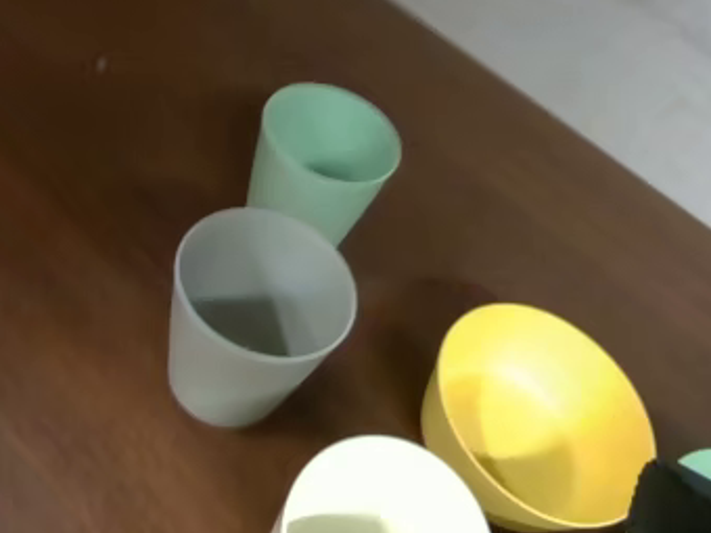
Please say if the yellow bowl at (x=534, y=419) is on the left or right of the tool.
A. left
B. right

B

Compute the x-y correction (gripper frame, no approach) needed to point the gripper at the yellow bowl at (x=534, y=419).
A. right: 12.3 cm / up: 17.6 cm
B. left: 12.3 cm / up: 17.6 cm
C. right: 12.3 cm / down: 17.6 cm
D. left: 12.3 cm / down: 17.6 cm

C

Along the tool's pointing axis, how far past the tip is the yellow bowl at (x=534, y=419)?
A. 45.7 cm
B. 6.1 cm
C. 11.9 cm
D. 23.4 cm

D

